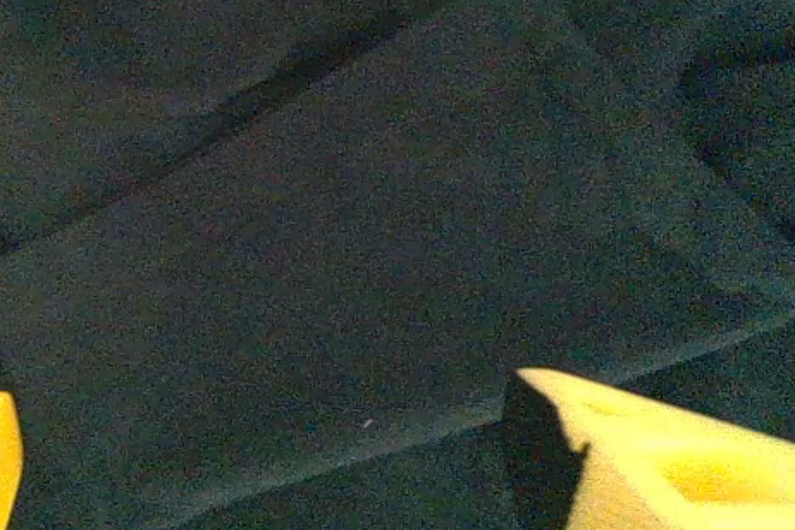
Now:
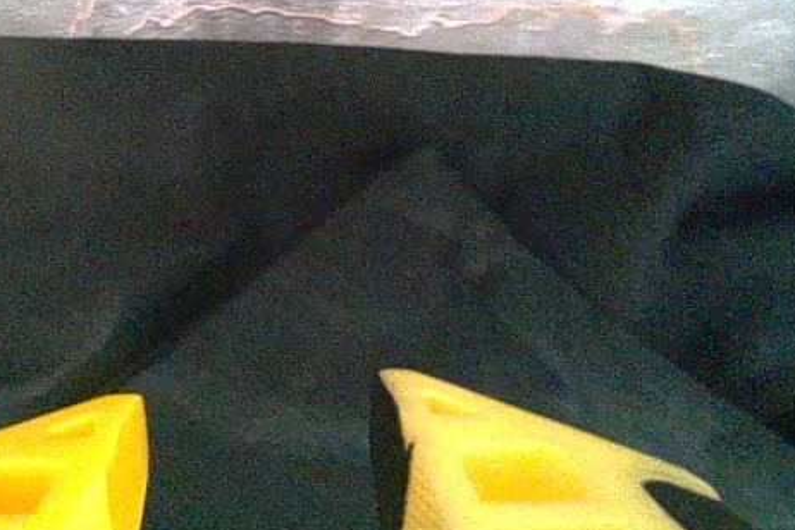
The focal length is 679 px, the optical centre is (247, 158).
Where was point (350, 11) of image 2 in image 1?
out of view
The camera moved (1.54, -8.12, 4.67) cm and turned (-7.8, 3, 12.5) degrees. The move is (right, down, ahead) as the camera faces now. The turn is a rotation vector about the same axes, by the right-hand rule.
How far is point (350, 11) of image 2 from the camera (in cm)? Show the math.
In image 1: out of view, so can't triangulate
Depth ≈ 13.6 cm
